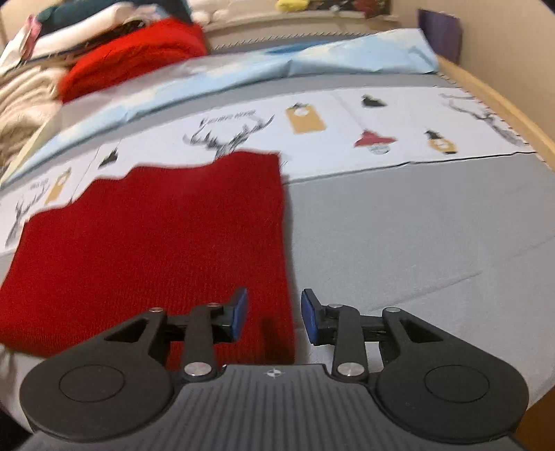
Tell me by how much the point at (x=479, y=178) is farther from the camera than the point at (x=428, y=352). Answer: 248 mm
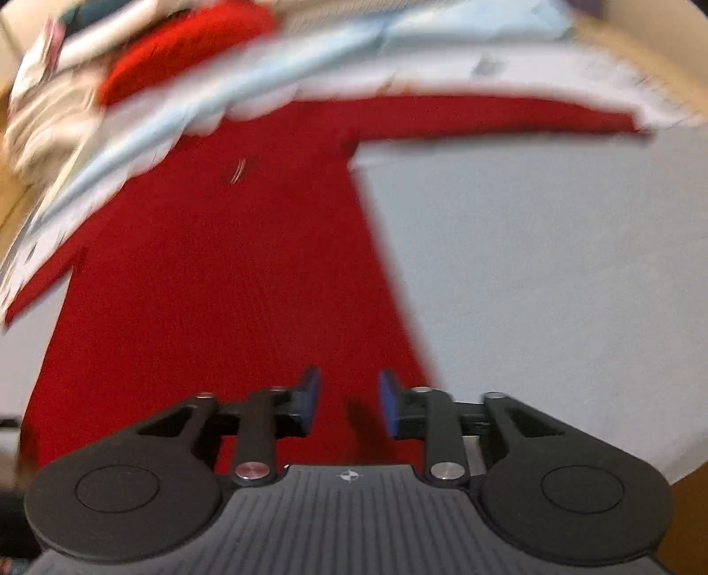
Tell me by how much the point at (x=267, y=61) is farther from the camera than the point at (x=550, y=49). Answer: 224 mm
